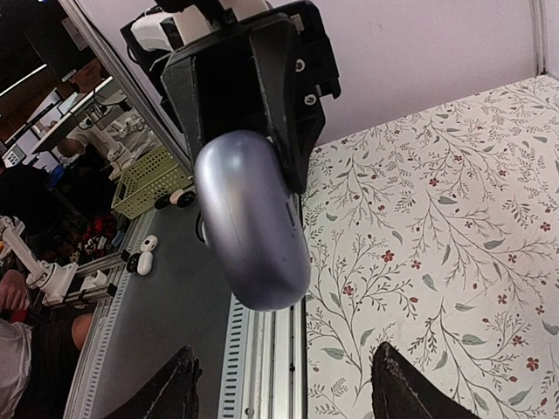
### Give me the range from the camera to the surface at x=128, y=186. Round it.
About 99 centimetres

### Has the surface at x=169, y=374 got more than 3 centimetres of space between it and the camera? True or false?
True

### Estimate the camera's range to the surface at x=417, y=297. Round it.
About 35 centimetres

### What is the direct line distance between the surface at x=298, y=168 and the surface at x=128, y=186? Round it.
About 105 centimetres

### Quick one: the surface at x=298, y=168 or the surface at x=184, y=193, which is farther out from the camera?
The surface at x=184, y=193

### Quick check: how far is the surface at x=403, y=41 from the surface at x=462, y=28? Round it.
About 16 centimetres

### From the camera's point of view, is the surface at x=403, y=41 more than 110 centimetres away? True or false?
False

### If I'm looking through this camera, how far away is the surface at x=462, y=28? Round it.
About 51 centimetres

